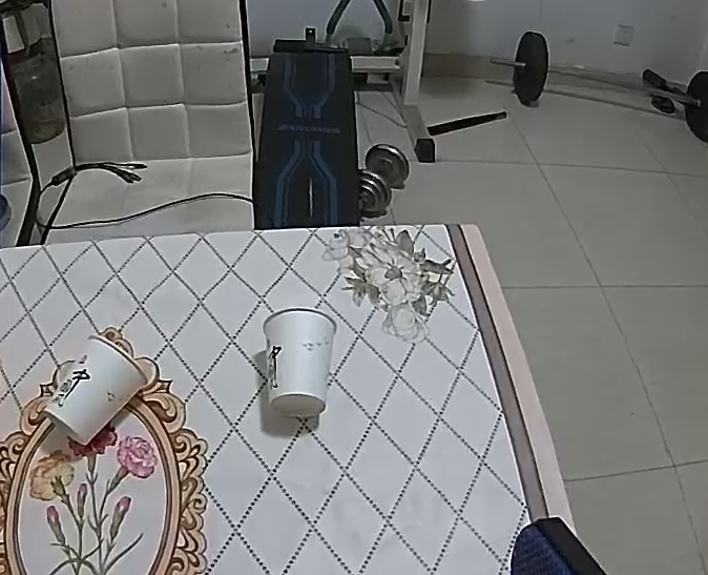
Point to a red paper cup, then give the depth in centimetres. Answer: can't see any red paper cup
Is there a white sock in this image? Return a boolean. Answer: false
What's the range from the camera to the patterned tablecloth located at (352, 517)? Give it in centimetres. Answer: 56 cm
please estimate depth for the surface at (683, 298)
Give it in centimetres. Answer: 188 cm
Locate a white paper cup with one point. Answer: (92, 401)
